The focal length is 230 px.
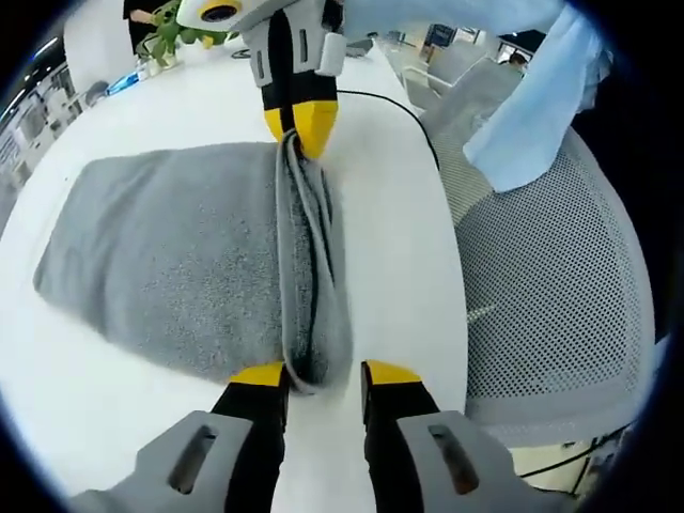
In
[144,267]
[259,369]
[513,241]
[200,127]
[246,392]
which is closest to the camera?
[246,392]

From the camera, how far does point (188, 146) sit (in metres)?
0.195

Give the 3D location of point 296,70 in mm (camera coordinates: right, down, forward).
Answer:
(-26, -126, 109)

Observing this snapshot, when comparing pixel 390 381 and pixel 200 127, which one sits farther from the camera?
pixel 200 127

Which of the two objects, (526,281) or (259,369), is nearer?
(259,369)

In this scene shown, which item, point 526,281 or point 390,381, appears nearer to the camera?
point 390,381

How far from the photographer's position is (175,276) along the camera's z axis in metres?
0.125

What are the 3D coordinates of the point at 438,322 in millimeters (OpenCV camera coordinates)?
(76, 45, 150)

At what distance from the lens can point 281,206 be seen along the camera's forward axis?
0.457ft

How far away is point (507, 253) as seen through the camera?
0.545ft

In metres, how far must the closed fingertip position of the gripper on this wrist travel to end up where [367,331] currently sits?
0.028

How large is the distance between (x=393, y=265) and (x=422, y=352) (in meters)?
0.067

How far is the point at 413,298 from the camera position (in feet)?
0.511

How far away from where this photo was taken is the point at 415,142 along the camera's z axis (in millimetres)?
253

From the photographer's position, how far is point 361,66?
1.349 feet

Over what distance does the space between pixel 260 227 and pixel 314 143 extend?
0.229 ft

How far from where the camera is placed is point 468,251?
0.660 feet

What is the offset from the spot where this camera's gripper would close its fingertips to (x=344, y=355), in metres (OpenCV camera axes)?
(0.008, 0.007, 0.007)

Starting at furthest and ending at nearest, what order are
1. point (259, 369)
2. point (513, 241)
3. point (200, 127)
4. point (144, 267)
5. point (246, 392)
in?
point (200, 127) > point (513, 241) > point (144, 267) > point (259, 369) > point (246, 392)

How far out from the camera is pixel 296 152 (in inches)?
5.84

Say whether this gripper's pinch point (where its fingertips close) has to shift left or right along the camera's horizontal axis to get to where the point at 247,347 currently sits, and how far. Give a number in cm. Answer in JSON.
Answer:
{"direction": "left", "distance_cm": 4.8}

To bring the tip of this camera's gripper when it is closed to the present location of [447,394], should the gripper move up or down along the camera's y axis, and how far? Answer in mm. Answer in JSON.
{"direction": "down", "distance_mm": 44}

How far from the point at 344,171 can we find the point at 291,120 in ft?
0.240

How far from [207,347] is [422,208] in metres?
0.204

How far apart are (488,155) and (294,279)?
226 millimetres

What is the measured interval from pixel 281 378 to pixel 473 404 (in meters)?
0.154

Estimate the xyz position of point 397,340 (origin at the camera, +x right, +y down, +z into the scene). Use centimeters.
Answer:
(4.1, 5.3, 14.1)
